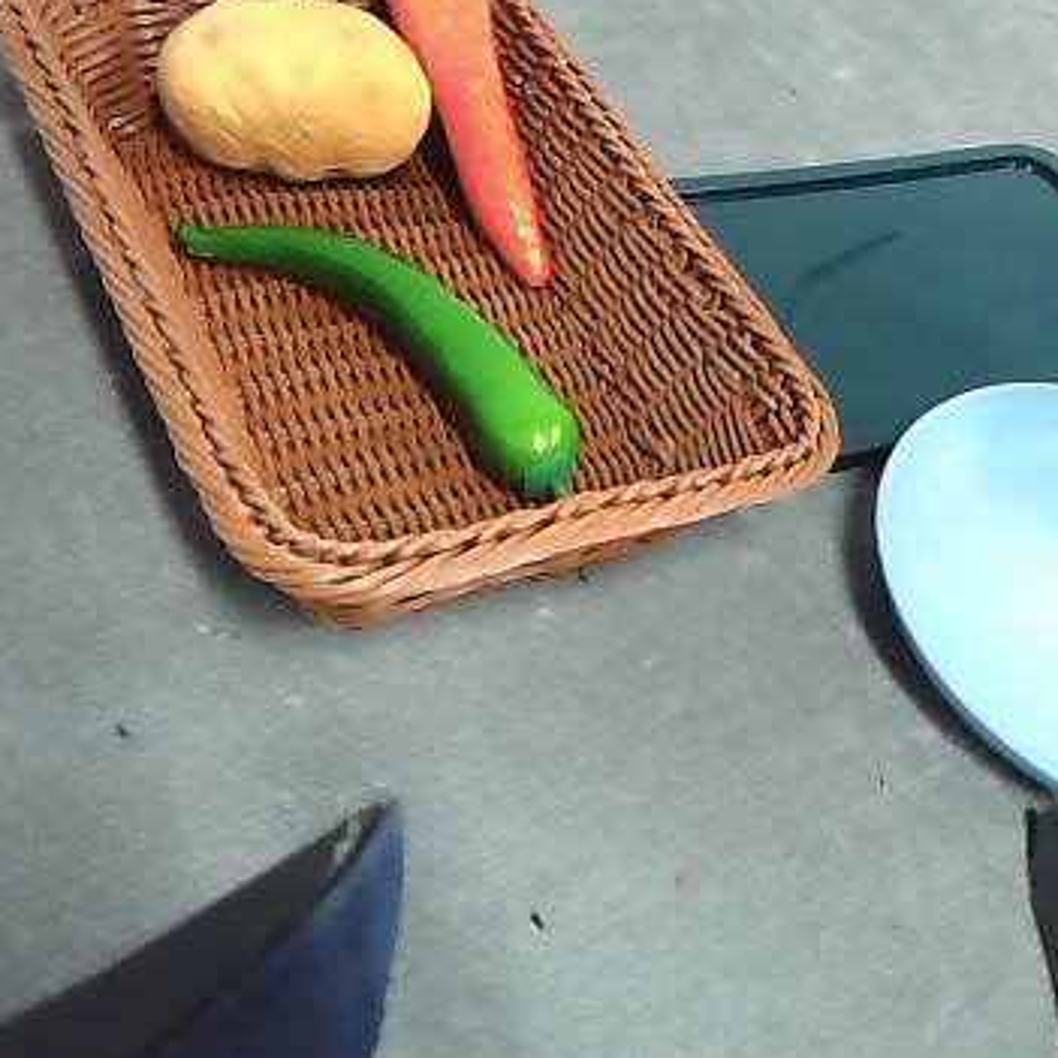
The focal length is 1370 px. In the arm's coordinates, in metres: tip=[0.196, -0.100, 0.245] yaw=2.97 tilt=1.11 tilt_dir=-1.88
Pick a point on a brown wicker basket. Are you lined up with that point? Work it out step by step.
Brown wicker basket: at (140, 330)
Where the gripper would land if lowered straight down: below the image
Error right in the image: about -0.122 m
Error up in the image: about 0.241 m
Image right, in the arm's axes = (cos(yaw), sin(yaw)) = (cos(2.97), sin(2.97)) = (-0.985, 0.171)
Image up, in the arm's axes = (-sin(yaw), cos(yaw)) = (-0.171, -0.985)
Move = error right * image right + error up * image up = -0.122 * (-0.985, 0.171) + 0.241 * (-0.171, -0.985) = (0.079, -0.258) m
New position = tip + move = (0.196, -0.100) + (0.079, -0.258) = (0.275, -0.358) m
Distance to move = sqrt(0.079^2 + (-0.258)^2) = 0.270 m
Lined up (within 0.02 m)? 0.270 >= 0.02, so no
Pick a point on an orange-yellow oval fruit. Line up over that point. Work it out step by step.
Orange-yellow oval fruit: at (293, 85)
Where the gripper would land if lowered straight down: below the image
Error right in the image: about -0.108 m
Error up in the image: about 0.378 m
Image right, in the arm's axes = (cos(yaw), sin(yaw)) = (cos(2.97), sin(2.97)) = (-0.985, 0.171)
Image up, in the arm's axes = (-sin(yaw), cos(yaw)) = (-0.171, -0.985)
Move = error right * image right + error up * image up = -0.108 * (-0.985, 0.171) + 0.378 * (-0.171, -0.985) = (0.042, -0.391) m
New position = tip + move = (0.196, -0.100) + (0.042, -0.391) = (0.238, -0.491) m
Distance to move = sqrt(0.042^2 + (-0.391)^2) = 0.393 m
Lined up already (within 0.02 m)? 0.393 >= 0.02, so no
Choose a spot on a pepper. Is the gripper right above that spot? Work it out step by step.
Pepper: at (468, 357)
Where the gripper would land if lowered straight down: below the image
Error right in the image: about -0.035 m
Error up in the image: about 0.283 m
Image right, in the arm's axes = (cos(yaw), sin(yaw)) = (cos(2.97), sin(2.97)) = (-0.985, 0.171)
Image up, in the arm's axes = (-sin(yaw), cos(yaw)) = (-0.171, -0.985)
Move = error right * image right + error up * image up = -0.035 * (-0.985, 0.171) + 0.283 * (-0.171, -0.985) = (-0.014, -0.285) m
New position = tip + move = (0.196, -0.100) + (-0.014, -0.285) = (0.182, -0.385) m
Distance to move = sqrt((-0.014)^2 + (-0.285)^2) = 0.285 m
Lined up (within 0.02 m)? 0.285 >= 0.02, so no
